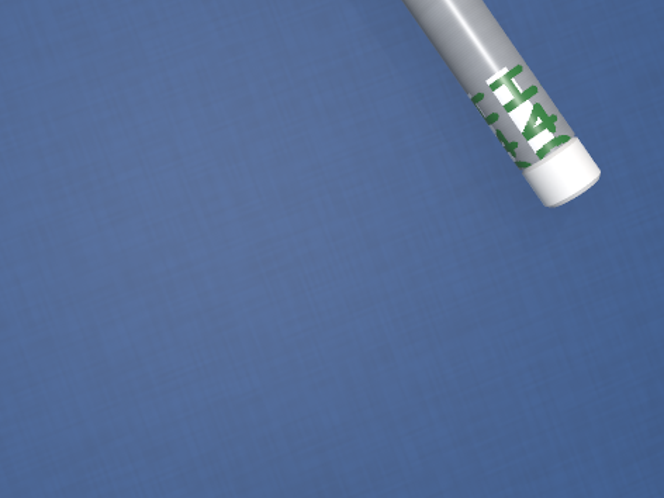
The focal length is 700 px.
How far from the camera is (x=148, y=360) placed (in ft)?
0.508

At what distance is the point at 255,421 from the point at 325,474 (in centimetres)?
2.0

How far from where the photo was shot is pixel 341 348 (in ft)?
0.522

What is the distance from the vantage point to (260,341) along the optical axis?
0.516ft

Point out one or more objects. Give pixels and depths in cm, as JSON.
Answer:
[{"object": "marker", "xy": [473, 47], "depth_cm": 14.9}]

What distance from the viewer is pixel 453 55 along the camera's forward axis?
0.152 meters

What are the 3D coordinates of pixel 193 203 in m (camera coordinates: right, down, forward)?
(-0.031, -0.010, 0.156)

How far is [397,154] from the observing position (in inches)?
6.34

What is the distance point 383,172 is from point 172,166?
4.8 cm

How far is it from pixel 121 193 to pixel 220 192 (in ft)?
0.071

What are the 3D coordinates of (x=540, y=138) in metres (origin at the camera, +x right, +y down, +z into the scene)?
(0.044, -0.023, 0.150)

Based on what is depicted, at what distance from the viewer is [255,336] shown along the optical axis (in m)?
0.157

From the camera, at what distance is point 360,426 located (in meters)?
0.159

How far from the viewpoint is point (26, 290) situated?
0.152 meters
